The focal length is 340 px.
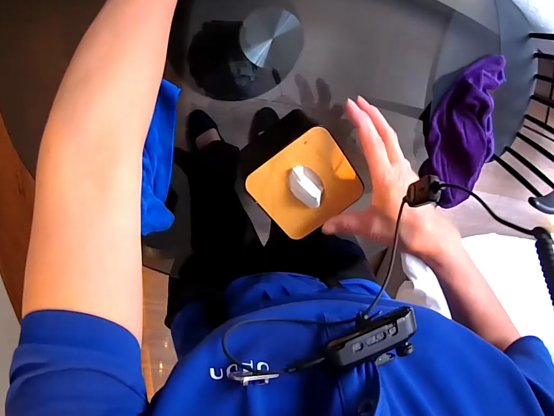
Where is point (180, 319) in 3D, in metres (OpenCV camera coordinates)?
(-0.140, 0.165, 0.460)

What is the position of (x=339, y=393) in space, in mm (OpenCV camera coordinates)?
(37, 102, 163)

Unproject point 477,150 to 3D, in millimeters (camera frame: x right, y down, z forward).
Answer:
(294, -82, 419)

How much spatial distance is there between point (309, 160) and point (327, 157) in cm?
2.1

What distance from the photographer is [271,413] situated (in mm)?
159

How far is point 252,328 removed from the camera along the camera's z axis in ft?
0.741

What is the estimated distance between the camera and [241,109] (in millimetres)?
1097

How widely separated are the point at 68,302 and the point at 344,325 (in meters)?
0.187

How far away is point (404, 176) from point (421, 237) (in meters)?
0.062

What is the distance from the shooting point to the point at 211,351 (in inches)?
7.93

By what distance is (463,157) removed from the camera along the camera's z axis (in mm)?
430

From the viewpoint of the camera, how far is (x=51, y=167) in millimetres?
160

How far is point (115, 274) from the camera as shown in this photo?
16.0cm

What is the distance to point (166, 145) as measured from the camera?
0.392m

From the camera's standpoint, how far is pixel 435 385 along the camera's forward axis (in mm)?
180
